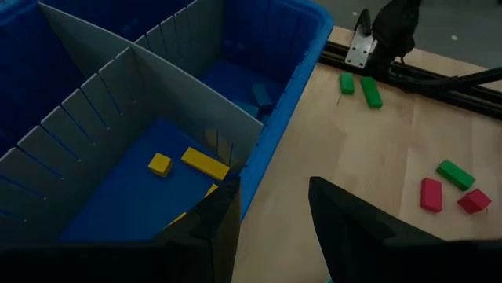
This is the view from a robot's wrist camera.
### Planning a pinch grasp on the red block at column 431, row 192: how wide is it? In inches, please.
About 1.4 in

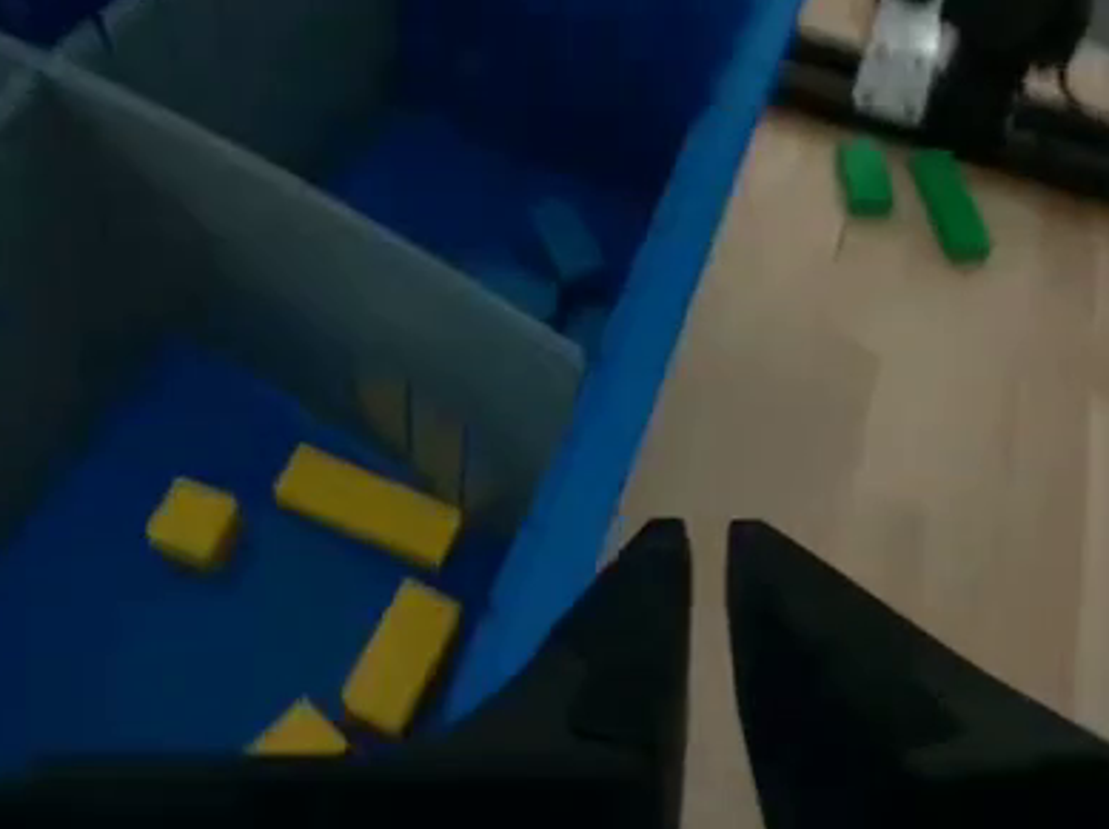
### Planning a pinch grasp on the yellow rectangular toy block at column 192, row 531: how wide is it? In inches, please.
About 1.4 in

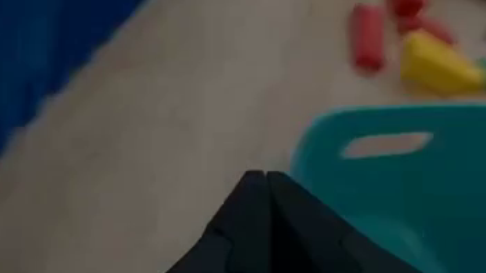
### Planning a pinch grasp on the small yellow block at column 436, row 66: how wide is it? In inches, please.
About 1.8 in

